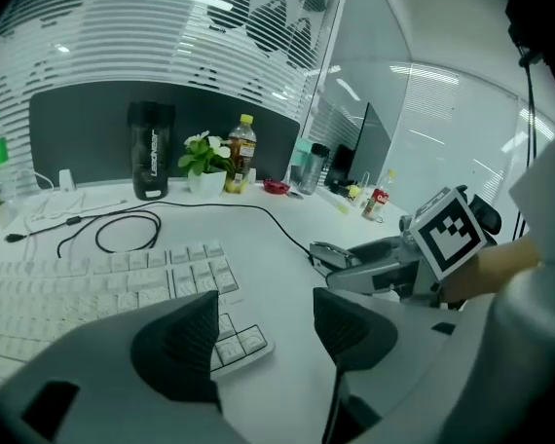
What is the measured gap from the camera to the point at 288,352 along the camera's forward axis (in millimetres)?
112

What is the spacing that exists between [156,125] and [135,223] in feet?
0.57

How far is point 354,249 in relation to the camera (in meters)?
0.24

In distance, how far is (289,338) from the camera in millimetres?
126

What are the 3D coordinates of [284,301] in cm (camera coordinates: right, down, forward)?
(1.0, 9.5, 16.3)

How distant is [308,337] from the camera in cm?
13.1

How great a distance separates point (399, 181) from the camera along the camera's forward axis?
3.938 feet

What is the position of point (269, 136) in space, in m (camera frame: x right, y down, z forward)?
(-0.024, -0.274, 0.432)

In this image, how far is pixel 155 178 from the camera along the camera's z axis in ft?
0.74

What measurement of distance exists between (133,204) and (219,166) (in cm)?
20.5

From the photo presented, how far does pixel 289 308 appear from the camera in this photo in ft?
0.51

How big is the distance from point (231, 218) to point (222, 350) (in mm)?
228

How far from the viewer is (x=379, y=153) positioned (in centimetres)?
77.5

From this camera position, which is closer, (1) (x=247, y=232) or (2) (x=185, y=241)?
(2) (x=185, y=241)

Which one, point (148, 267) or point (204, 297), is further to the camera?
point (148, 267)

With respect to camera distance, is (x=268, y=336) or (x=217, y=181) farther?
(x=217, y=181)

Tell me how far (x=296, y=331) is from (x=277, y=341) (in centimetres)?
2.5

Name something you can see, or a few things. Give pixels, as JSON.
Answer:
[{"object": "glass wall", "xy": [363, 79]}]
